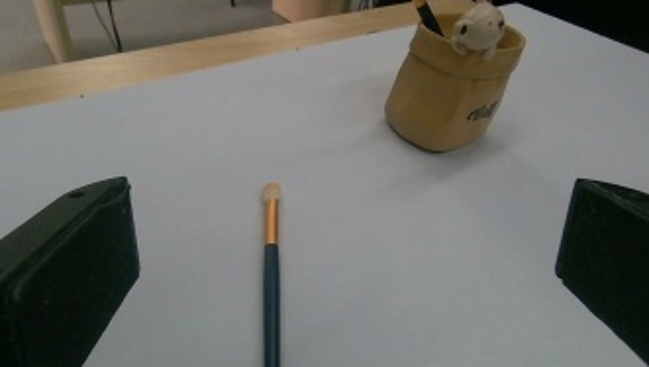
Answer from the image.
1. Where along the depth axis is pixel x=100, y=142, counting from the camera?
26.9 cm
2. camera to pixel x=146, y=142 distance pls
27.6 cm
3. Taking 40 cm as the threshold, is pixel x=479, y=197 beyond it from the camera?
no
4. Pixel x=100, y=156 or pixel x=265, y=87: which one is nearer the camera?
pixel x=100, y=156
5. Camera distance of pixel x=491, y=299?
22.3 cm
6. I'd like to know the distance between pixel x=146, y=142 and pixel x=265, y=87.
11.5 cm
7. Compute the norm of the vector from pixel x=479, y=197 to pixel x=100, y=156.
24.4 cm
